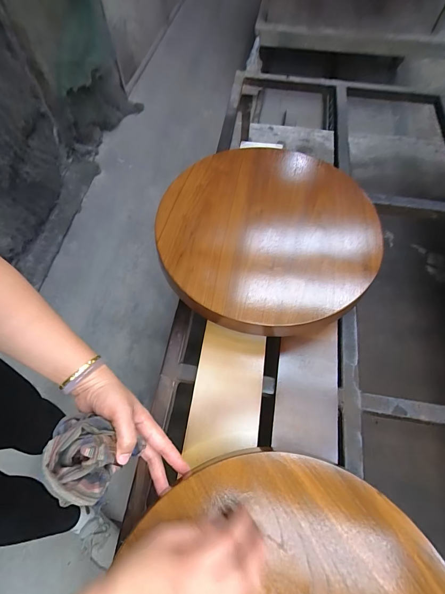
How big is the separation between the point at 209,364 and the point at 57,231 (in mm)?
1307

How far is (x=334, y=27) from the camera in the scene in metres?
1.382

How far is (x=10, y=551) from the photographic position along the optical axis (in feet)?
3.293

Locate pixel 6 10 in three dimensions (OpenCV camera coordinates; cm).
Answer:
(-77.6, -102.8, 106.5)

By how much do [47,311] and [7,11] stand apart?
136.7 cm

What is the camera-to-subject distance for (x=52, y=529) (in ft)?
2.671

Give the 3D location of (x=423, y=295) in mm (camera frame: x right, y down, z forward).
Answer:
(568, -5, 835)

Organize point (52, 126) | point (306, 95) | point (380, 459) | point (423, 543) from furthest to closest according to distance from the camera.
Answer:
point (306, 95)
point (52, 126)
point (380, 459)
point (423, 543)

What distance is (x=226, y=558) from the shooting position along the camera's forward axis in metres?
0.290

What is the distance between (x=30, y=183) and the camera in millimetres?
1298

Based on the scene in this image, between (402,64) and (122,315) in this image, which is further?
(402,64)

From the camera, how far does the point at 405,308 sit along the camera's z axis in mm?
834

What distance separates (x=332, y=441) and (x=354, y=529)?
122mm

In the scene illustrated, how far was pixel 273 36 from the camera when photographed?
1515 mm

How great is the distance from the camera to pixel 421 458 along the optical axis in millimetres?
646

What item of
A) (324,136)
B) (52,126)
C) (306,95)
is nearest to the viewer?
(324,136)

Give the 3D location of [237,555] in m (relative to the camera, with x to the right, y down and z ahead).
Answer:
(0.014, 0.255, 0.293)

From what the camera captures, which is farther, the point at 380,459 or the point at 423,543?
the point at 380,459

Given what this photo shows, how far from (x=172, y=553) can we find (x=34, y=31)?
1.658m

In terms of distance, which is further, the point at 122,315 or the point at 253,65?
the point at 253,65

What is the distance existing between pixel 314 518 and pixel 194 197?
53.2 centimetres

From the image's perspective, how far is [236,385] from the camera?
51.2 cm

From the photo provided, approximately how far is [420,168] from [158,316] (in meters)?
1.132
